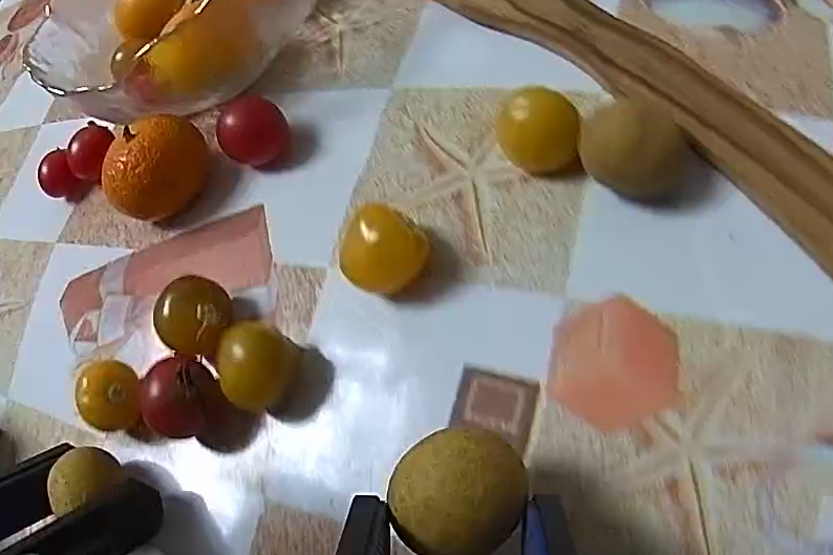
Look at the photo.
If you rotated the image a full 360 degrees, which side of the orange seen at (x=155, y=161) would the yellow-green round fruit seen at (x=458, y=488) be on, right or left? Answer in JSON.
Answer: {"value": "right"}
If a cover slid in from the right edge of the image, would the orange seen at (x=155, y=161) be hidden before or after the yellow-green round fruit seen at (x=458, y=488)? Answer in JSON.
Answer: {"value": "after"}
